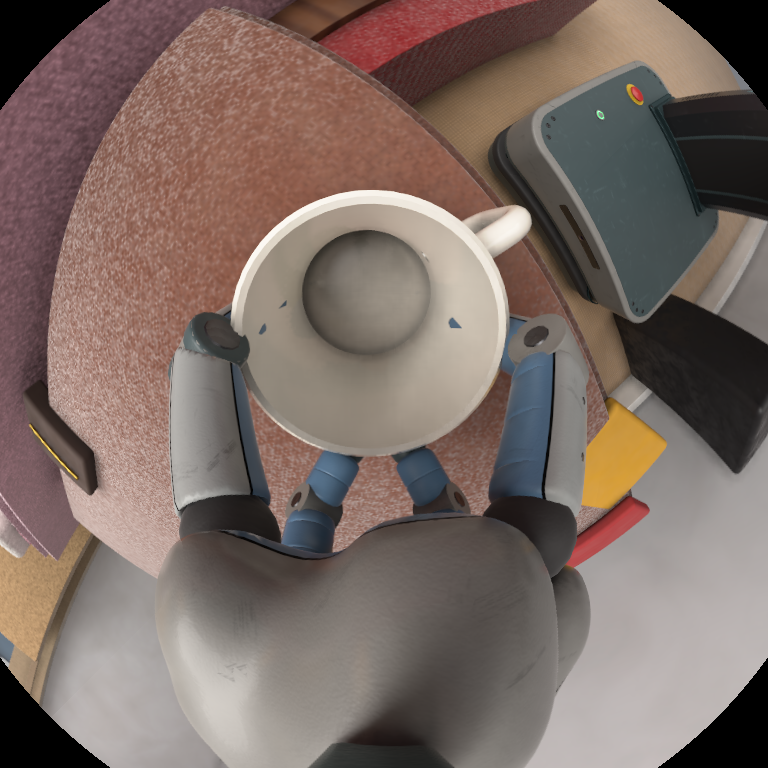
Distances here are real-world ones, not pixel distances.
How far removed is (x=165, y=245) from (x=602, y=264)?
599 mm

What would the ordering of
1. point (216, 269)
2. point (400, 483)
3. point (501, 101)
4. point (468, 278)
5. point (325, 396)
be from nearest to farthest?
point (468, 278) < point (325, 396) < point (216, 269) < point (400, 483) < point (501, 101)

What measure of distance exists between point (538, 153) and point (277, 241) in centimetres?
45.6

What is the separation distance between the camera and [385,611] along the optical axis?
23 millimetres

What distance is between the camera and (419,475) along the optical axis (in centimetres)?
12.8

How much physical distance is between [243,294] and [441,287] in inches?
3.99

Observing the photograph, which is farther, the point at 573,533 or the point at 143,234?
the point at 143,234

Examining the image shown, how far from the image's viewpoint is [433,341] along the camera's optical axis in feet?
0.485

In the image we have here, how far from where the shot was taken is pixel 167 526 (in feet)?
1.105

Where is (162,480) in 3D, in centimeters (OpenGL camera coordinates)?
(-28.5, -12.4, -27.3)

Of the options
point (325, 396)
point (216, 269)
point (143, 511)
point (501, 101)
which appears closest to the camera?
point (325, 396)

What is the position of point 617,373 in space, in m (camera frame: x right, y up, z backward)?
(0.803, 0.036, -0.746)

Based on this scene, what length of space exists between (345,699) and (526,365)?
0.078 m

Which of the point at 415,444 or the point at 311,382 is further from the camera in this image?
the point at 311,382

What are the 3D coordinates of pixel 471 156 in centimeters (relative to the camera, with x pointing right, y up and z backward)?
(19.4, 50.4, -46.7)

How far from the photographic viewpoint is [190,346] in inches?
2.52

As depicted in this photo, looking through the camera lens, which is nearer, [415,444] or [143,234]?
[415,444]

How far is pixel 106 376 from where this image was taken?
0.647ft

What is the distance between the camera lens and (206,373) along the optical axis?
0.198ft

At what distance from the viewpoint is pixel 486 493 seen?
27.7cm

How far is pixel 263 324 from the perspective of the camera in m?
0.099

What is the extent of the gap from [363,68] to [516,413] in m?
0.435

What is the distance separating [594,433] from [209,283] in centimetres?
37.6
